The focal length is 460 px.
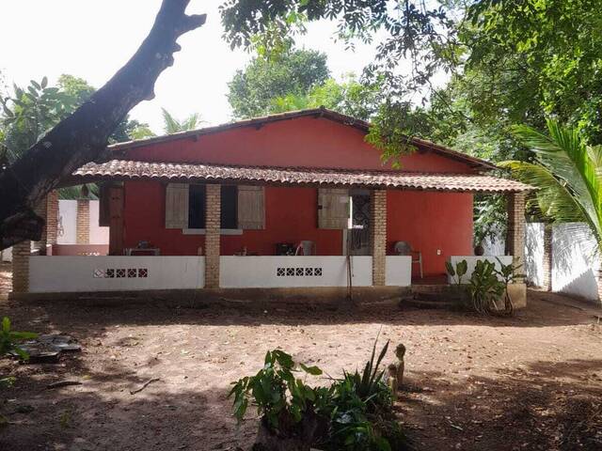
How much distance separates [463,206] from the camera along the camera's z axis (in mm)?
12945

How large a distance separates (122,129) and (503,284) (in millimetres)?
22340

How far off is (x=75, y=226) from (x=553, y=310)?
660 inches

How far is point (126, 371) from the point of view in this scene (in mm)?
5777

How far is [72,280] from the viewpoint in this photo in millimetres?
9312

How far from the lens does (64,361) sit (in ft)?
19.7

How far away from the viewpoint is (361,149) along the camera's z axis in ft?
40.8

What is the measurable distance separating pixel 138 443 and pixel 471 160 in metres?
11.2

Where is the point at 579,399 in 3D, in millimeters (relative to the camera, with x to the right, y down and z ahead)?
(3063, 1916, 5074)

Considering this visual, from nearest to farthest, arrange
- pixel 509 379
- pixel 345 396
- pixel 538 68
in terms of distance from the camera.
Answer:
pixel 345 396 → pixel 509 379 → pixel 538 68

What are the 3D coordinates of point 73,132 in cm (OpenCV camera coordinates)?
(-158, -65, 322)

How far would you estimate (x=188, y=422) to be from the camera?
14.2 ft

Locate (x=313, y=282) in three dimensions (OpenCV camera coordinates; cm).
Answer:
(29, 129, 1050)

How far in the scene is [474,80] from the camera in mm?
14211

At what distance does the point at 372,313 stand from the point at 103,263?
5.67 m

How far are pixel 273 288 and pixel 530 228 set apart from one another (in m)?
9.27

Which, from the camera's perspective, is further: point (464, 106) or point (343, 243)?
point (464, 106)

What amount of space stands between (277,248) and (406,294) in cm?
334

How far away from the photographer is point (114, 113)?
347 cm

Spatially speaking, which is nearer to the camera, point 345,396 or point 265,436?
point 265,436

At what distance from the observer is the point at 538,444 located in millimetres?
3984

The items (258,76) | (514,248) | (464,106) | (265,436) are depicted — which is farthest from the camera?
(258,76)

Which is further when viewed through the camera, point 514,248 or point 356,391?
point 514,248
